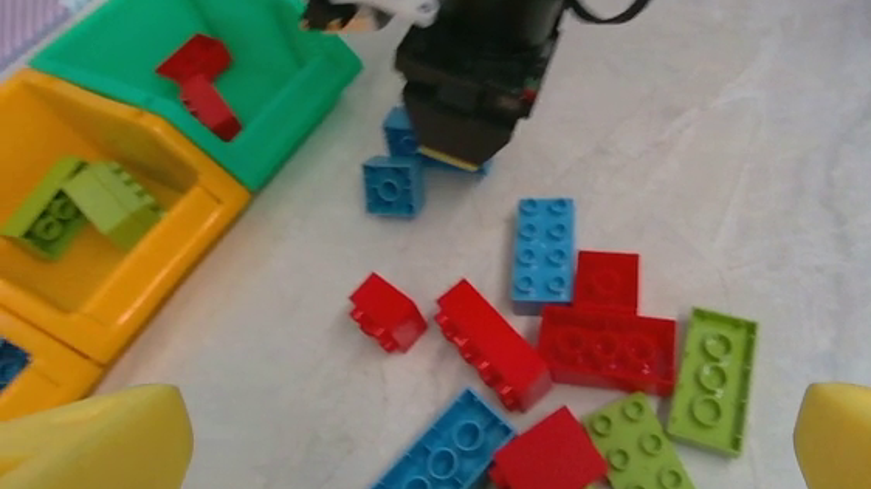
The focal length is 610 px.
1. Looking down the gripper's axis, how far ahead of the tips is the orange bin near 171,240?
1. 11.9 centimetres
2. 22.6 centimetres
2. 22.6 centimetres
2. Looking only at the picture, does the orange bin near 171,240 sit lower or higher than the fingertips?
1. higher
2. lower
1. higher
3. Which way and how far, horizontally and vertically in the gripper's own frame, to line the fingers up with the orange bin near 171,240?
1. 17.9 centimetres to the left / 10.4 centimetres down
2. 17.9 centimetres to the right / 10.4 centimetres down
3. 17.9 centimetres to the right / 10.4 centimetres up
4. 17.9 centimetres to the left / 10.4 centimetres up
1. 17.9 centimetres to the left / 10.4 centimetres down
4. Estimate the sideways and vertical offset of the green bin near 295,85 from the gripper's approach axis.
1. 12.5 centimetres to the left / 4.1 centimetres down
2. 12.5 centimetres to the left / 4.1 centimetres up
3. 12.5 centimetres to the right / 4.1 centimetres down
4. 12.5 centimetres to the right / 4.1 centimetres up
1. 12.5 centimetres to the left / 4.1 centimetres down
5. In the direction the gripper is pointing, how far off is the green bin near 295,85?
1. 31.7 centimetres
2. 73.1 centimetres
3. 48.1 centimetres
1. 31.7 centimetres
